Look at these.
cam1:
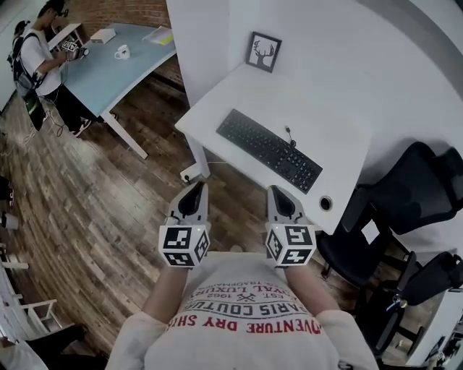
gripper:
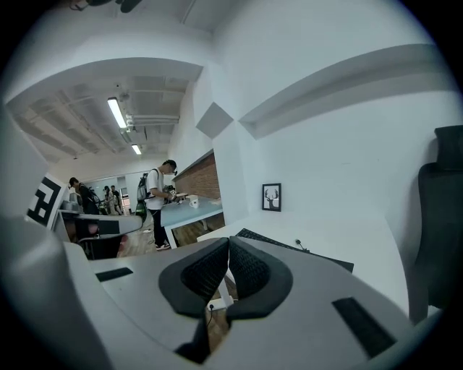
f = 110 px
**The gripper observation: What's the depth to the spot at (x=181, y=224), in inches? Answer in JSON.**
{"value_in": 38.0}

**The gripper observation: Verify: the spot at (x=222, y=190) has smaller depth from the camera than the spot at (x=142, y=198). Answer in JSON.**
{"value": true}

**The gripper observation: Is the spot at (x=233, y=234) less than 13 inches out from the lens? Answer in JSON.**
{"value": false}

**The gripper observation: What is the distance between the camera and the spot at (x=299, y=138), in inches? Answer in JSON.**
{"value_in": 23.5}

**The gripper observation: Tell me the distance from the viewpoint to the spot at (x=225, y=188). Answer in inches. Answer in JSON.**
{"value_in": 39.9}

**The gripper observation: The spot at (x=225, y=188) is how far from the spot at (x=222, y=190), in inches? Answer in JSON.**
{"value_in": 3.0}

